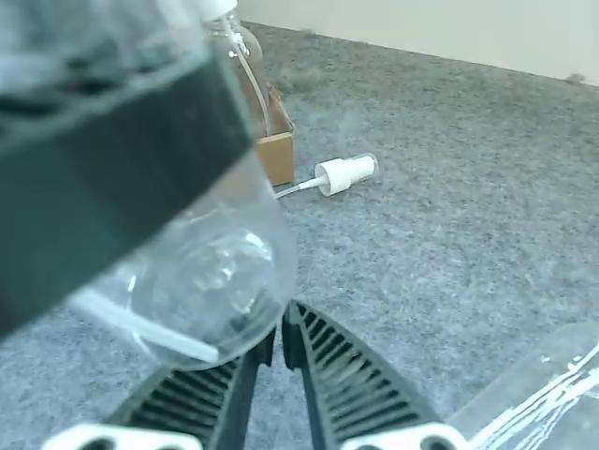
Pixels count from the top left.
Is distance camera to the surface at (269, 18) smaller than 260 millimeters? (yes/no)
no

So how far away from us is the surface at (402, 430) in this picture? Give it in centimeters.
Looks like 7.5 centimeters.

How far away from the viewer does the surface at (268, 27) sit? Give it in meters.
Somewhere near 0.489 meters.

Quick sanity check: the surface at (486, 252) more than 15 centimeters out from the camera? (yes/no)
yes

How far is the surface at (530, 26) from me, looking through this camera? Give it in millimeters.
Looks like 362 millimeters.

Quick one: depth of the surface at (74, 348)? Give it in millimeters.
It's 222 millimeters away.

